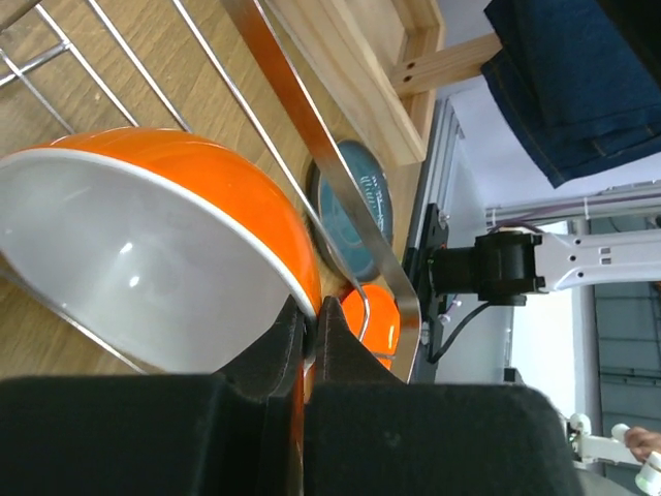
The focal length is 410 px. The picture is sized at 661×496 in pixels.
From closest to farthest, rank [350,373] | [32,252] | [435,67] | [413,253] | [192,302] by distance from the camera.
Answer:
[350,373], [32,252], [192,302], [435,67], [413,253]

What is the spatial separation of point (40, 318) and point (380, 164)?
14.18 inches

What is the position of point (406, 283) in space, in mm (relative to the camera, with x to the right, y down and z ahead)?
(41, 17, 227)

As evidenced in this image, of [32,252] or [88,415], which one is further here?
[32,252]

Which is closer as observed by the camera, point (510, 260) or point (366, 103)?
point (366, 103)

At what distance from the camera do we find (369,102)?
0.388 meters

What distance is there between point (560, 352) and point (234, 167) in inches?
85.13

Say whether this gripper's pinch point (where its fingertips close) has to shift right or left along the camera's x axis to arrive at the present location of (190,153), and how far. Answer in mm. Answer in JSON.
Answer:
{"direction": "left", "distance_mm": 34}

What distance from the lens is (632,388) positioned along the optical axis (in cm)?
190.7

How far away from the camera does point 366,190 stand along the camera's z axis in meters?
0.417

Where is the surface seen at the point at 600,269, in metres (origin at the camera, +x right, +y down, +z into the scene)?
(0.273, 0.017, 0.409)

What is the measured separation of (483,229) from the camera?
82.7 cm

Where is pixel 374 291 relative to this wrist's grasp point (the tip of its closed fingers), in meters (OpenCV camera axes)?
(0.046, 0.019, 0.244)

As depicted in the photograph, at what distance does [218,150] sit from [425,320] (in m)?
0.441

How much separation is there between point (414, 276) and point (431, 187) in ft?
0.488

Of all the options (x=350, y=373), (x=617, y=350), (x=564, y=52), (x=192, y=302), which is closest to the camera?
(x=350, y=373)

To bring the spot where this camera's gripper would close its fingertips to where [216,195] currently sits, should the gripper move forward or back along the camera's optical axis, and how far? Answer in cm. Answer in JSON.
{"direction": "back", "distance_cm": 4.6}

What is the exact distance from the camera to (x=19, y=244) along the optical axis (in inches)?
5.38

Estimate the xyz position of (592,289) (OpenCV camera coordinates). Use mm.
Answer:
(1411, 201, 2182)

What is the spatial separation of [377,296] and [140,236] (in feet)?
0.878

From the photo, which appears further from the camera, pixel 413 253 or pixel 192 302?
pixel 413 253

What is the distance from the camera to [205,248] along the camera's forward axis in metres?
0.169

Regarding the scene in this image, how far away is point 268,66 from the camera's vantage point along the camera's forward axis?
15.1 centimetres

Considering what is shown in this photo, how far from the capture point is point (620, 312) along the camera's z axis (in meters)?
2.057

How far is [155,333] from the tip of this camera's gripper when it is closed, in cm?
7.7

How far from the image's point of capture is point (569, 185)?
757mm

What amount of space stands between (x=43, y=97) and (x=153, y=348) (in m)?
0.123
